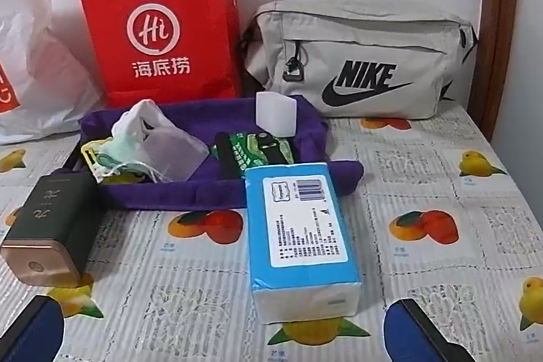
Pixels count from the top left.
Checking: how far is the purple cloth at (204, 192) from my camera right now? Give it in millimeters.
435 millimeters.
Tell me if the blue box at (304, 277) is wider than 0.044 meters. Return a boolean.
True
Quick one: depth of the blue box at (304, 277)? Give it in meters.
0.292 meters.
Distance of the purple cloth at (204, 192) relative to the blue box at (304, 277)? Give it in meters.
0.179 meters.
